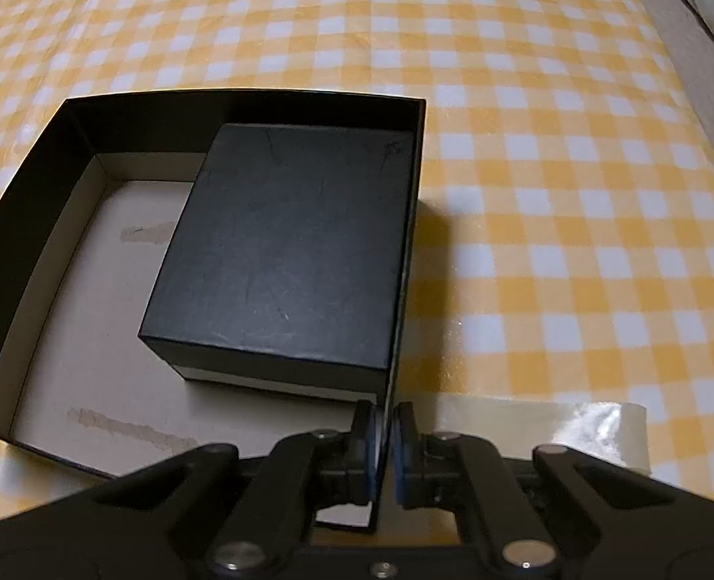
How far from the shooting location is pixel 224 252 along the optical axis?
18.6 cm

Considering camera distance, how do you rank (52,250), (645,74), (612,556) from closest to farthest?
1. (612,556)
2. (52,250)
3. (645,74)

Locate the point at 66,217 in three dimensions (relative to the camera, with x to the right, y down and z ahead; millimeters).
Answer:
(-161, -40, 238)

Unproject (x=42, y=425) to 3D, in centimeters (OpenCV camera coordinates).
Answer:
(-15.8, 6.6, 20.3)

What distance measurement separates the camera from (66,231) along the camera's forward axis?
9.47 inches

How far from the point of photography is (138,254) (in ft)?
0.795

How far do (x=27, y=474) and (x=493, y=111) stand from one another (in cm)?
32.9

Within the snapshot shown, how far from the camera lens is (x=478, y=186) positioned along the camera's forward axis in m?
0.258

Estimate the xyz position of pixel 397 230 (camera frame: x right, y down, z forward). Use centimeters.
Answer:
(1.5, -2.2, 18.5)

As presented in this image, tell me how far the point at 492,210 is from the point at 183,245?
0.156 metres

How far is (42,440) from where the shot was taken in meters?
0.200

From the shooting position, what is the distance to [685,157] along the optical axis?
10.37 inches

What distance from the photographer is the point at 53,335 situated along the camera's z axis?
0.226 m

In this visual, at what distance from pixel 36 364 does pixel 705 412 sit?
0.340m

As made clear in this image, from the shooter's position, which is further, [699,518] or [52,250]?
[52,250]

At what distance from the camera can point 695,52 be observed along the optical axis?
1.054ft

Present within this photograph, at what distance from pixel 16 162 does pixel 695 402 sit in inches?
17.69

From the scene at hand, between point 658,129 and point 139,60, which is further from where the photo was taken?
point 139,60

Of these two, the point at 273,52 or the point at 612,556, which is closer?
the point at 612,556

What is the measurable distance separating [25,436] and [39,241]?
0.327ft

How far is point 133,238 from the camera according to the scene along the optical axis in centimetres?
24.7

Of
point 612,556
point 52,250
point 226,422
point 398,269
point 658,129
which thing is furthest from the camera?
point 658,129

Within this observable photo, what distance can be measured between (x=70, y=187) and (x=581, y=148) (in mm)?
297
